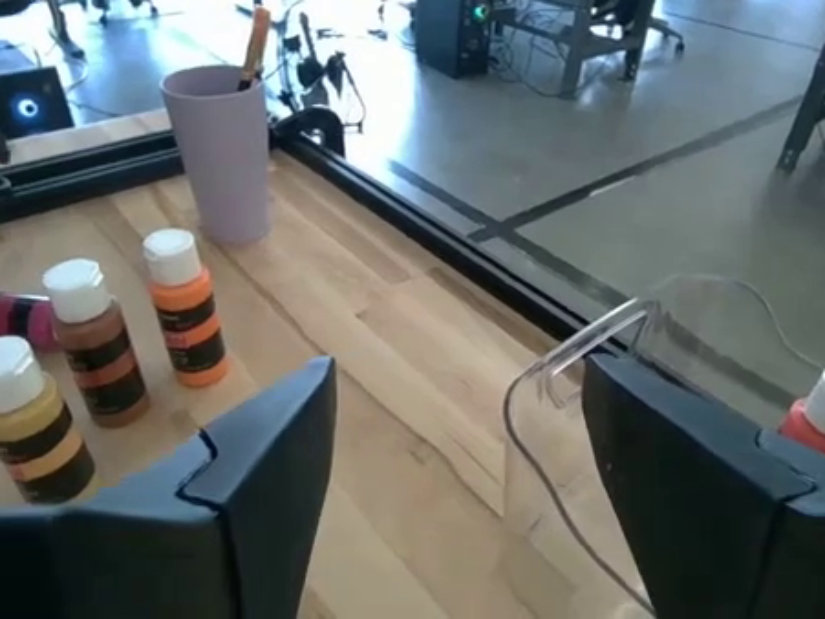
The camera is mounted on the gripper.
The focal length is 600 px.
> If the arm adds an item to the left end of the row formed by the small white cap at pixel (0,370) and the small orange-banded bottle at pixel (183,286), which one does it go next to, the small orange-banded bottle at pixel (183,286) or the small white cap at pixel (0,370)?
The small white cap
> Shifting the small white cap at pixel (0,370) which way, right or left in the camera view, would widen the horizontal gap between it and the small orange-banded bottle at pixel (183,286)?
Left
